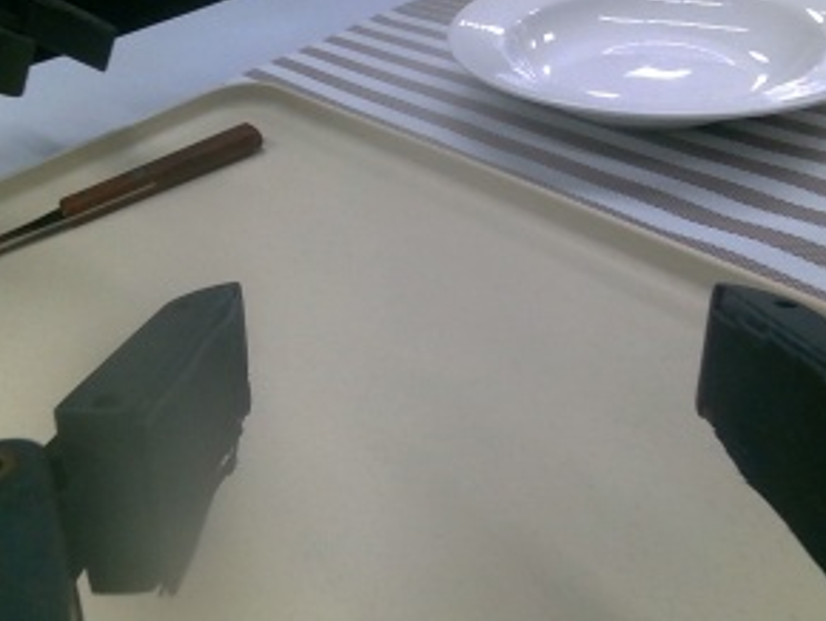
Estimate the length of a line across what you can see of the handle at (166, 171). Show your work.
Real span ≈ 9.5 cm
Opposite edges: (62, 215), (257, 134)
Apparent span = √((257 - 62)² + (215 - 134)²) = 211 px
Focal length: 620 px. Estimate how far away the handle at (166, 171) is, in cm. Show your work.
Distance = focal length × real span / apparent span = 620 × 9.5 / 211 = 27.9 cm
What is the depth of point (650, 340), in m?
0.191
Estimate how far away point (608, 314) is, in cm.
20.1
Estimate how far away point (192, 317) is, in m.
0.082
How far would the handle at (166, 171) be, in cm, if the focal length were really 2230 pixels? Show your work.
Distance = focal length × real span / apparent span = 2230 × 9.5 / 211 = 100.4 cm
